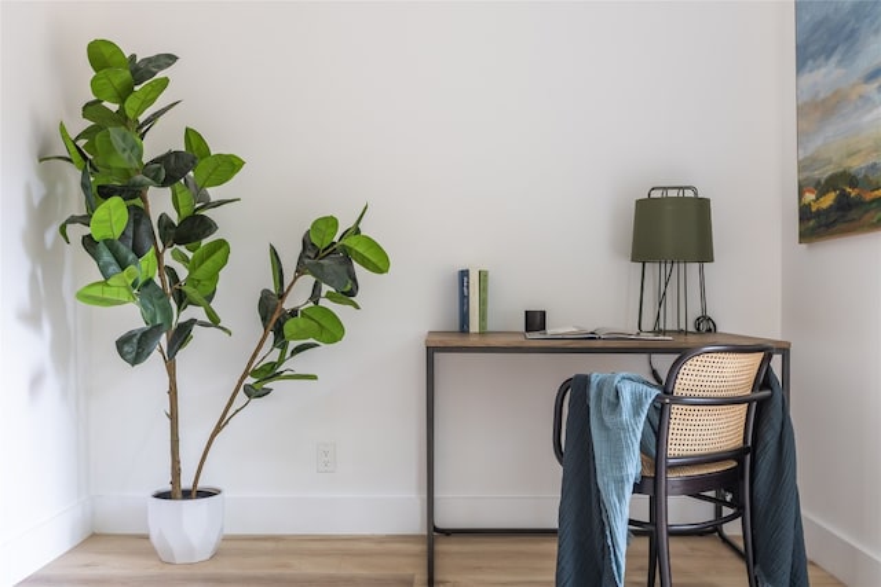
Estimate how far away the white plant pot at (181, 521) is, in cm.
234.4
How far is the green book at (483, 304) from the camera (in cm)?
252.0
